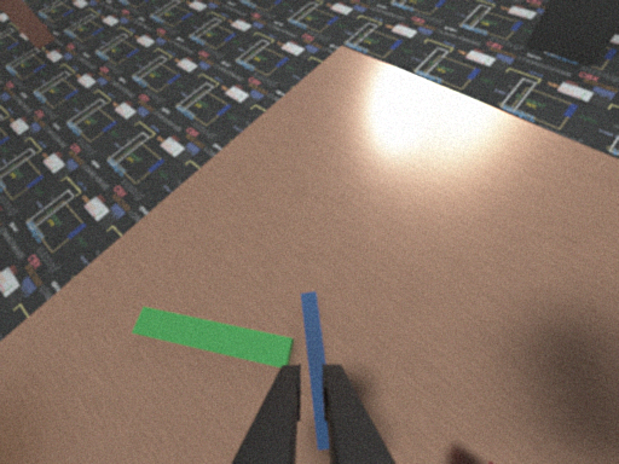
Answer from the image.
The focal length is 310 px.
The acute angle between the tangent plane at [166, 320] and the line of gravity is 90 degrees.
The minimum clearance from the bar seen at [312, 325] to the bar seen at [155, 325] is 1.0 centimeters.
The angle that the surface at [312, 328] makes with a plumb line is 89 degrees.
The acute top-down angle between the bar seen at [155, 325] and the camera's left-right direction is 12 degrees.
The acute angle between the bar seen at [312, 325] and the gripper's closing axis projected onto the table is 84 degrees.
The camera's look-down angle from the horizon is 63 degrees.
